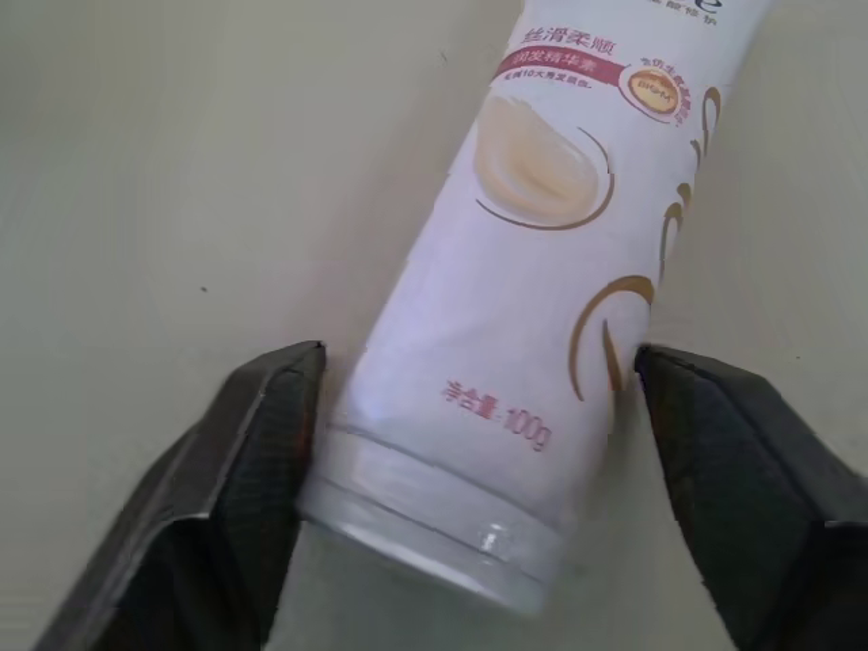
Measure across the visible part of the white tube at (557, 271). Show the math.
Actual span ≈ 4.1 cm
Endpoints: (428, 221), (648, 307)
Apparent span = sqrt((648 - 428)^2 + (307 - 221)^2) = 236 px
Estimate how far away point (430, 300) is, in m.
0.085
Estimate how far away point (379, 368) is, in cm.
8.1
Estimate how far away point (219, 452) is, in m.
0.062
